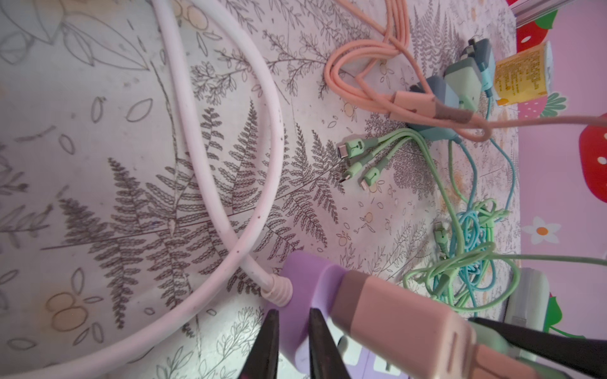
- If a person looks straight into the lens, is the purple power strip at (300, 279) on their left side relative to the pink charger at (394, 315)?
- No.
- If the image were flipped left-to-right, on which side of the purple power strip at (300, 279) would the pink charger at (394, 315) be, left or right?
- Left.
